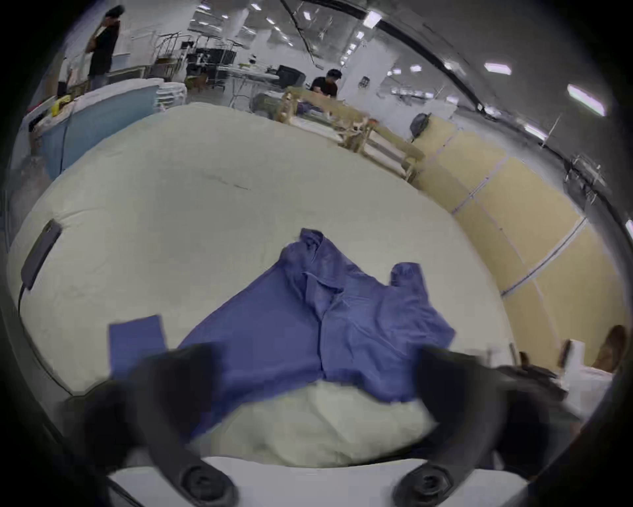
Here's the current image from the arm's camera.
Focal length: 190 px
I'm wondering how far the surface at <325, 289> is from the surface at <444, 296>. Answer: Around 39.6 cm.
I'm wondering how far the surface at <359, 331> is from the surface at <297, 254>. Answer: Around 15.6 cm.
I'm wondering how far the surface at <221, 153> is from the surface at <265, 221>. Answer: Around 27.9 cm.
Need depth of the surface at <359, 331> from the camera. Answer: Looks like 25.9 cm.
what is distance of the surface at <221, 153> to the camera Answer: I'd estimate 42.4 cm.
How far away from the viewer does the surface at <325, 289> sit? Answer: Maybe 28.3 cm.
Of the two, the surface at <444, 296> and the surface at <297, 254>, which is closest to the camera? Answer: It's the surface at <297, 254>.
